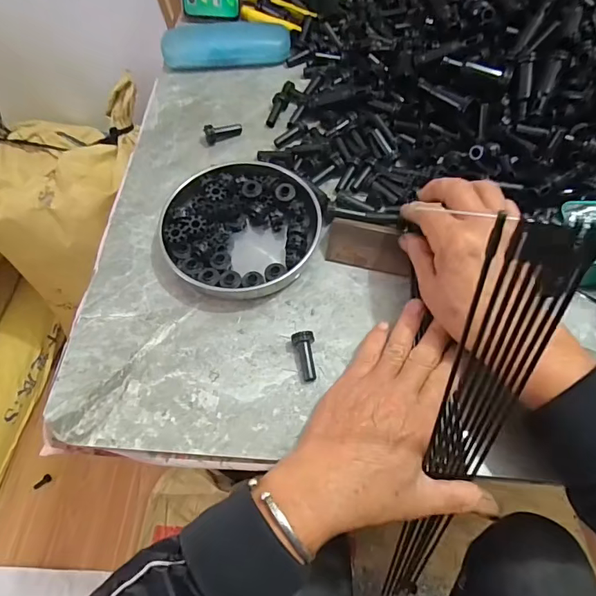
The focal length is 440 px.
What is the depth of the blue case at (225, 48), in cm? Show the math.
Opposite edges: (160, 48), (290, 42)
True span: about 15.3 cm
Span in the image = sqrt((290 - 160)^2 + (48 - 42)^2) = 130 px
Depth = focal length * true span / span in the image = 440 * 15.3 / 130 = 51.8 cm
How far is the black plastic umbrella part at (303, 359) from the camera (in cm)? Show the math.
Opposite edges: (301, 331), (307, 383)
True span: about 4.2 cm
Span in the image = sqrt((307 - 301)^2 + (383 - 331)^2) = 52 px
Depth = focal length * true span / span in the image = 440 * 4.2 / 52 = 35.5 cm
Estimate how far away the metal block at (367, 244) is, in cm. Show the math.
Opposite edges: (325, 249), (410, 264)
True span: about 7.5 cm
Span in the image = sqrt((410 - 325)^2 + (264 - 249)^2) = 86 px
Depth = focal length * true span / span in the image = 440 * 7.5 / 86 = 38.4 cm
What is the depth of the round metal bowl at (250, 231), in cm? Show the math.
Opposite edges: (159, 231), (321, 231)
True span: about 14.5 cm
Span in the image = 321 - 159 = 162 px
Depth = focal length * true span / span in the image = 440 * 14.5 / 162 = 39.4 cm
